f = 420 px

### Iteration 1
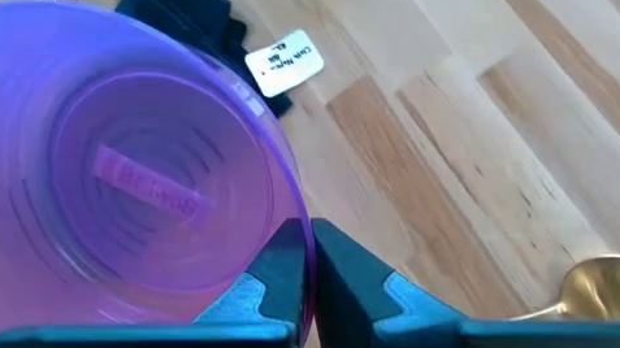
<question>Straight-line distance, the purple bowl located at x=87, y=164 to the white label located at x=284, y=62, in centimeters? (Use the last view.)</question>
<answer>20.3</answer>

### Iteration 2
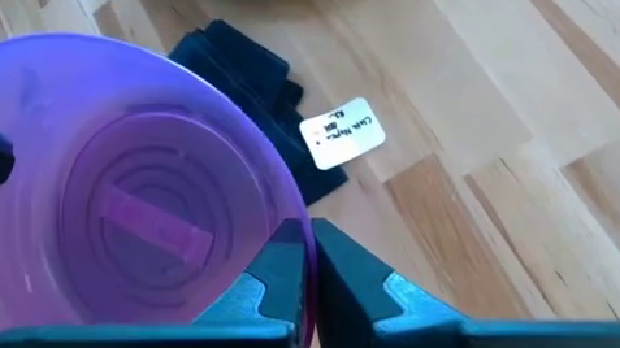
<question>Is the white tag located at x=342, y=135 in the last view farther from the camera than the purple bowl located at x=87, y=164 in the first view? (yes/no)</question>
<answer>yes</answer>

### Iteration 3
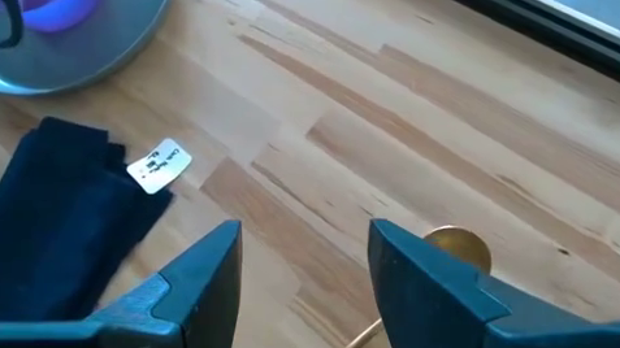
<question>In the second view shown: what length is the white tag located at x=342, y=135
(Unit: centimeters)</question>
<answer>5.0</answer>
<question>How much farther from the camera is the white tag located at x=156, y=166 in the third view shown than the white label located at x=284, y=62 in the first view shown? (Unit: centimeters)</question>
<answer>7.0</answer>
